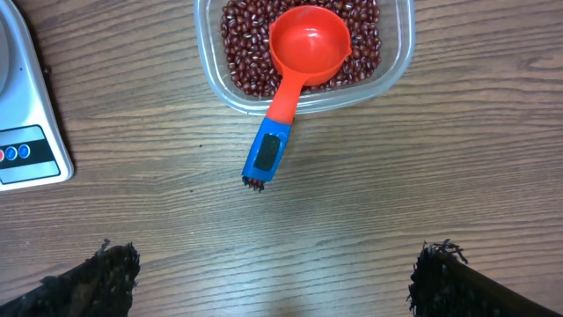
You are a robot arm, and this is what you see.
In the gripper frame, the bowl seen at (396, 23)'s up/down displacement from the approach line is 7.4 cm up.
The Euclidean distance from the gripper fingertips to the orange scoop seen at (310, 33) is 20.8 cm.
Along the camera's viewing axis, the bowl is 21.5 cm out.
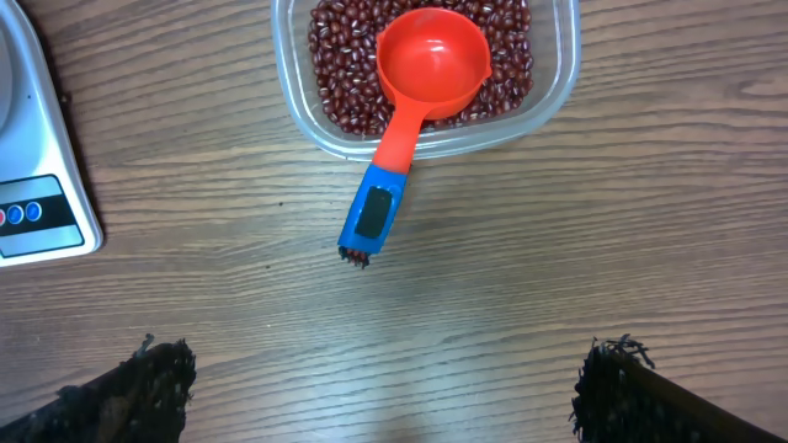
In the gripper frame, the bowl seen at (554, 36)'s up/down displacement from the approach line is 7.2 cm up.
The Euclidean distance from the gripper fingertips to the orange scoop seen at (434, 49) is 20.8 cm.
Along the camera's viewing axis, the bowl is 21.4 cm out.
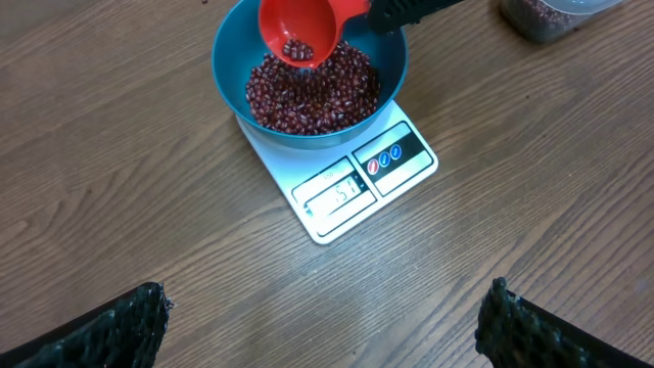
In the gripper frame, the scoop seen at (308, 20)'s up/down displacement from the approach line is 7.3 cm up.
The Euclidean distance from the gripper fingertips to the blue bowl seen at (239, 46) is 28.7 cm.
Along the camera's viewing axis, the white scale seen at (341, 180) is 33.3 cm out.
